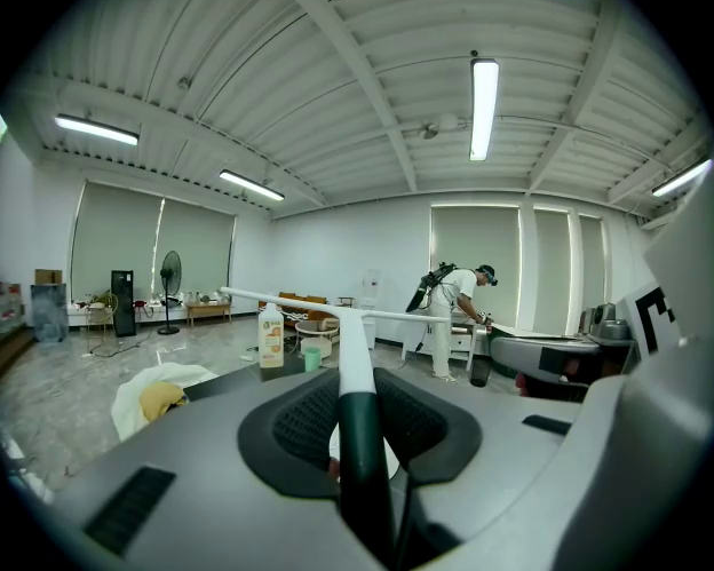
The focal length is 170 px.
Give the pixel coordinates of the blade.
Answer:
(334,311)

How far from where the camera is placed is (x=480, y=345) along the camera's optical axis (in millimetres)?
2452

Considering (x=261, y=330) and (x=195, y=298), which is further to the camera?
(x=195, y=298)

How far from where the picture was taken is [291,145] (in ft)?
6.548

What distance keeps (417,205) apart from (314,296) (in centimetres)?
290.2

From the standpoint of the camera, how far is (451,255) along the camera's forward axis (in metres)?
2.863

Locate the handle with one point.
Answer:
(361,417)

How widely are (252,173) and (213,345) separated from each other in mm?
3167

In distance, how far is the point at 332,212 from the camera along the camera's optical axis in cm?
381.1

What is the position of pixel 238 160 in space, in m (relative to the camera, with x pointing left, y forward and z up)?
(1.729, 1.900, 1.827)

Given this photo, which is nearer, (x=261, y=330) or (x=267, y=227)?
(x=261, y=330)

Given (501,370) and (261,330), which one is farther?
(501,370)

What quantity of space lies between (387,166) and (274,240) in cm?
364.3

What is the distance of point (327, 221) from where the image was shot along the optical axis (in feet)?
12.646

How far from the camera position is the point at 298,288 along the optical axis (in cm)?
417.9

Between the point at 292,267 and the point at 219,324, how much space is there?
2251mm

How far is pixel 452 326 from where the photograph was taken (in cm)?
234.2

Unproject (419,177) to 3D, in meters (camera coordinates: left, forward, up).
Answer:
(-1.106, 2.678, 1.897)

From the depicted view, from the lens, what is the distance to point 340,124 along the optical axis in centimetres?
163.1
